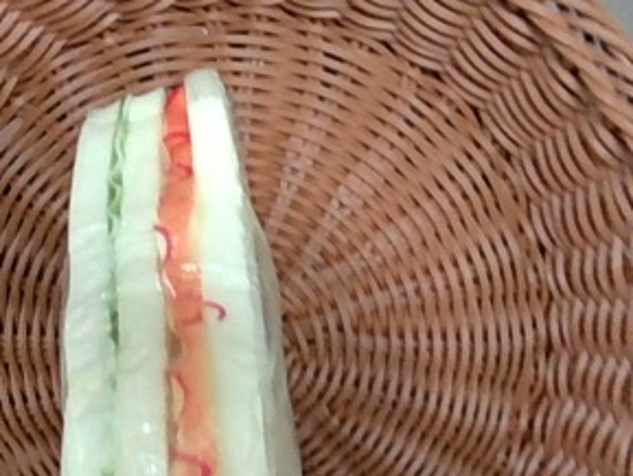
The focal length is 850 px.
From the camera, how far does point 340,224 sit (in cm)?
29.0

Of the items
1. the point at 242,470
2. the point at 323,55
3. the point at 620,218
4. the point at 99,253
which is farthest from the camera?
the point at 323,55

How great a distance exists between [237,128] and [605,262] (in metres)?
0.12

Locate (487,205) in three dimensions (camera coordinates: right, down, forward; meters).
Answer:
(0.056, -0.010, 0.292)

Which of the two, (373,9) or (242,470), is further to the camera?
(373,9)

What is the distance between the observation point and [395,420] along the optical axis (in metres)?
0.30

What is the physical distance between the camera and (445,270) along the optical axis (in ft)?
0.96

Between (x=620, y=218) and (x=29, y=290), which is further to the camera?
(x=29, y=290)

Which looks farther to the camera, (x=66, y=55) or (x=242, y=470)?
(x=66, y=55)

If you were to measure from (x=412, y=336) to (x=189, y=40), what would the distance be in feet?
0.41

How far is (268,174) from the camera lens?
0.934 feet

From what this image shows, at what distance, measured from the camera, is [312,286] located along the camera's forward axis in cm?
29.2

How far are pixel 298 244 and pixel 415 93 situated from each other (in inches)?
2.45

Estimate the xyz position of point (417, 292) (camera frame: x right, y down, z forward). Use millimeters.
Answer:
(34, 19, 293)

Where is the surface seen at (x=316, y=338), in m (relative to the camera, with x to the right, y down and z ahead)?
(0.000, 0.035, 0.294)

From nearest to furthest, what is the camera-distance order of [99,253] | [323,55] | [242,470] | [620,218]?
[242,470] < [99,253] < [620,218] < [323,55]

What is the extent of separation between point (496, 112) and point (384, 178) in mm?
41

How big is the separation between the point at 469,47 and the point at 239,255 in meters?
0.10

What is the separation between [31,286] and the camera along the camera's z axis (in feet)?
0.94

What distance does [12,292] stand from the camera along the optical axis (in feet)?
0.94

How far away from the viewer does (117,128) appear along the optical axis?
0.26 m

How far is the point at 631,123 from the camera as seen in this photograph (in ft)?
0.80

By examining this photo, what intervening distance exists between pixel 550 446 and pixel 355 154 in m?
0.12
